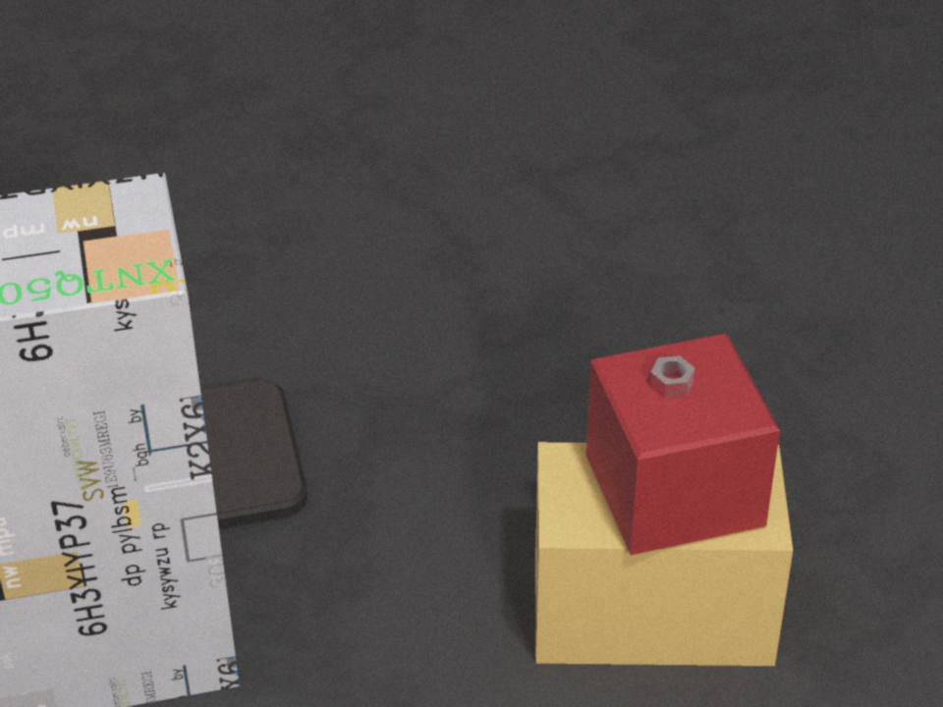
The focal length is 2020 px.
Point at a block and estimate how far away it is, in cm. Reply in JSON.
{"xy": [654, 588], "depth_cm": 70.1}
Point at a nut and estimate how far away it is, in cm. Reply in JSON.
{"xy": [672, 369], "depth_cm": 67.6}
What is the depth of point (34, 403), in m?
0.611
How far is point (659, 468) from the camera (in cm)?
65.7
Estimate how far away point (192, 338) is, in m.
0.608
